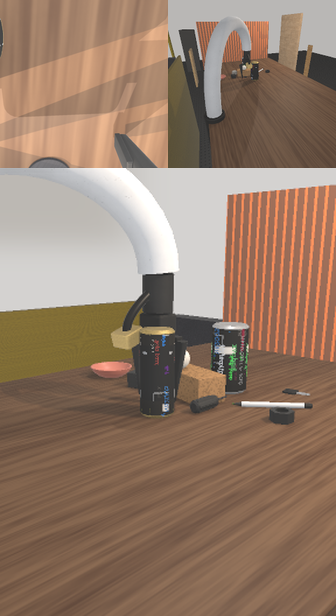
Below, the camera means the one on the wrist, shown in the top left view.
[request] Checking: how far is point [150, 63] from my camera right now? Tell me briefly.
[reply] From the lens, point [150, 63] is about 4.3 in away.
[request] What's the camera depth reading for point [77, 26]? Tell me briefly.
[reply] The distance from the camera to point [77, 26] is 4.0 in.
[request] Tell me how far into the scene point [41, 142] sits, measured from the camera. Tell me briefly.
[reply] In camera coordinates, point [41, 142] has a depth of 4.6 in.
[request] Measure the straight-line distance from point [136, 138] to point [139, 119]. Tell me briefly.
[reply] The vector from point [136, 138] to point [139, 119] has a length of 0.4 in.
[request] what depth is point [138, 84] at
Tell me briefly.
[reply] Measured from the camera, point [138, 84] is 4.4 in away.
